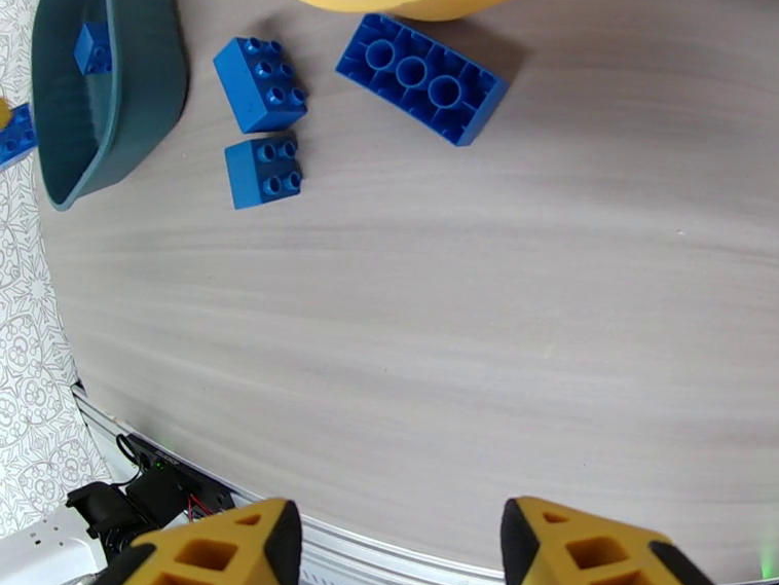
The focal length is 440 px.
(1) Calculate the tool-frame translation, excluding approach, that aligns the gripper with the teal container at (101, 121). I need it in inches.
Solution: Left 10.3 inches, up 4.0 inches
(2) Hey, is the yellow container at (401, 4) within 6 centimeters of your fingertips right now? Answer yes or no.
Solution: No
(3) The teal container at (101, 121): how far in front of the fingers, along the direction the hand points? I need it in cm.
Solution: 25.0 centimeters
